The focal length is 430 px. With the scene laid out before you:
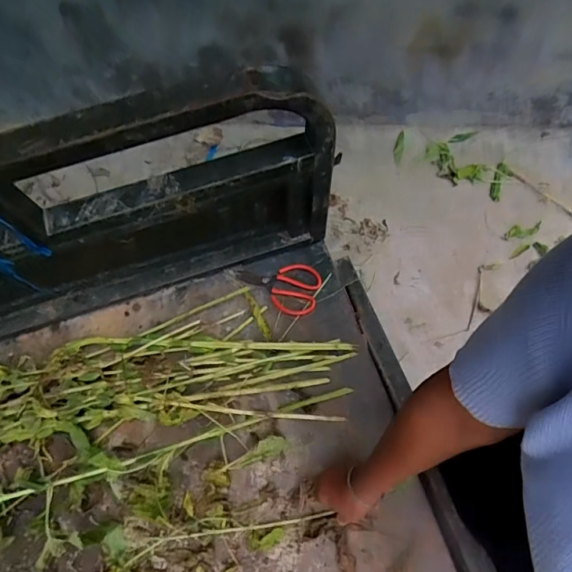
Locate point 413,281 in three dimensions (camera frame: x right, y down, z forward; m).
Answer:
(0.412, -0.016, 1.396)

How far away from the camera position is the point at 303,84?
1475 millimetres

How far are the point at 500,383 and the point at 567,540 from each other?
10.5 cm

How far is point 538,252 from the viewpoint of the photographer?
143.4 centimetres

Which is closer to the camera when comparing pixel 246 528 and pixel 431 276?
pixel 246 528

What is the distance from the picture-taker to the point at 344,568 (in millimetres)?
659

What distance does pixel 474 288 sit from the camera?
1.385 m

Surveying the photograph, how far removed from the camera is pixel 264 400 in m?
0.746

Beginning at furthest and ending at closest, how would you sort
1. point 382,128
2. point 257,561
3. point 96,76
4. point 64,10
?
point 382,128, point 96,76, point 64,10, point 257,561

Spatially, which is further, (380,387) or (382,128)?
(382,128)

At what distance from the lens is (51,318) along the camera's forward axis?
78.6 cm

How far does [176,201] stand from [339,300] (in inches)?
13.76

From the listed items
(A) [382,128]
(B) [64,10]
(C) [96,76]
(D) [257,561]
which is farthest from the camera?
(A) [382,128]

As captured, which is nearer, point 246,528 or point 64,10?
point 246,528

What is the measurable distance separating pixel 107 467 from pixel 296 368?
1.050 feet

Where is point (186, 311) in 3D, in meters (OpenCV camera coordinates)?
(-0.180, 0.046, 0.779)

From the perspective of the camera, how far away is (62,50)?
4.422ft

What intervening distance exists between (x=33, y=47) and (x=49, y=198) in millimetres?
473

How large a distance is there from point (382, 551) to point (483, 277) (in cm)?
98.1

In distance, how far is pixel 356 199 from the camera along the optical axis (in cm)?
148.5

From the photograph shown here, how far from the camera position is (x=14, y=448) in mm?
731

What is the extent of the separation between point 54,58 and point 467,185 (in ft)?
4.717

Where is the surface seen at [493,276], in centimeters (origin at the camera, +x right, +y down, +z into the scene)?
(67.0, -3.1, 138.9)
